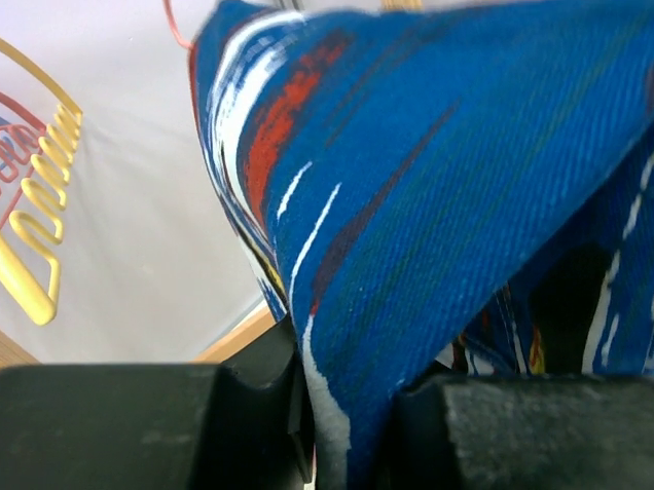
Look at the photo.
1. Report the point-to-point distance between the surface at <410, 360> and the surface at <167, 195>. [centimeters] Number only.
59.3
2. Find the distance between the surface at <400, 326> and the surface at <209, 236>. [centimeters] Number only.
62.4
3. Let me know the depth of the surface at <300, 226>. [centimeters] Number only.
9.0
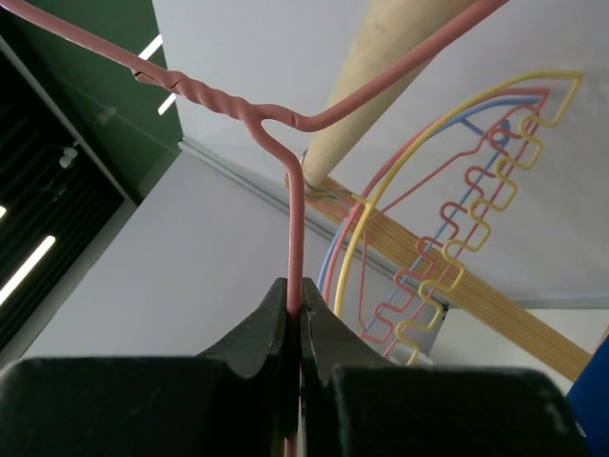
4. Report the point-to-point distance between the surface at <270, 31> and the surface at <252, 278>. [centimeters] Number only.
69.3
5. Find the distance between the surface at <179, 266> and the surface at <61, 86>. [centimeters] Number only.
175.2
6. Let me know the depth of the surface at <84, 208>. [centimeters] Number only.
302.3
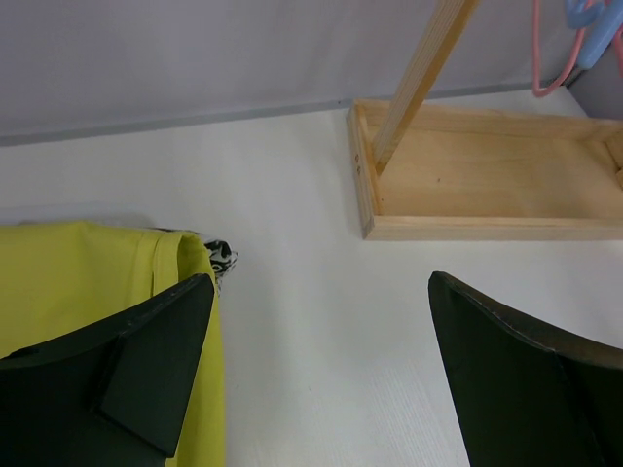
7. Report the point-to-point distance between the surface at <148, 174> and the surface at <415, 18>. [centimeters] Number only.
47.5
8. Find the distance between the surface at <1, 110> and the surface at <340, 216>. [centimeters] Number only.
48.1
9. Let me know the depth of the surface at <340, 216>. [centimeters] Number only.
57.9
